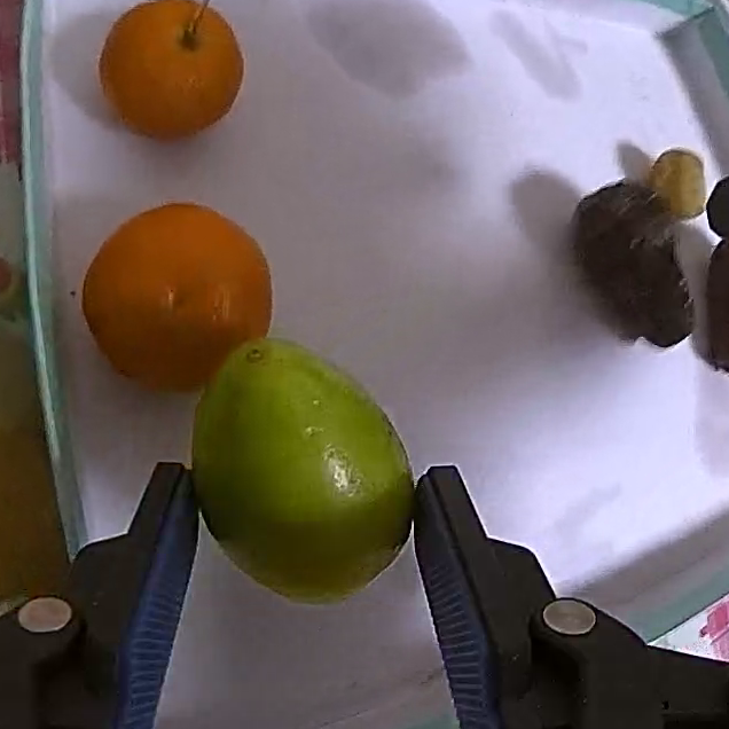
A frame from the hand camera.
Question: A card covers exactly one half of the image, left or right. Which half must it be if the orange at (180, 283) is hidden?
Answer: left

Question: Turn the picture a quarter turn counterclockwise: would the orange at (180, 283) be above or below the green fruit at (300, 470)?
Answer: below

